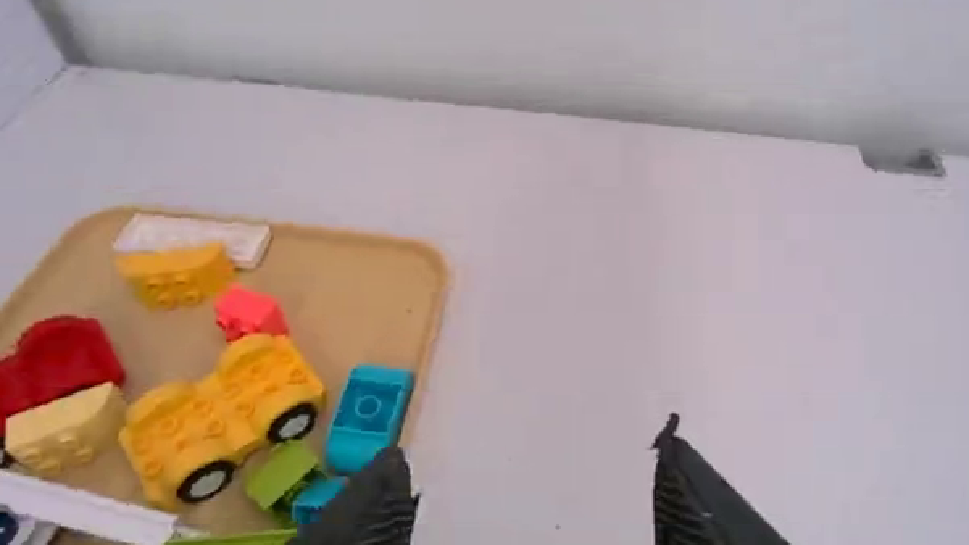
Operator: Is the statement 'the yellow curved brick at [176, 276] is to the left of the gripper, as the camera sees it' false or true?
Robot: True
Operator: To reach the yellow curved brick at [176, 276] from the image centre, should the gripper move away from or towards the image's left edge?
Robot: Towards
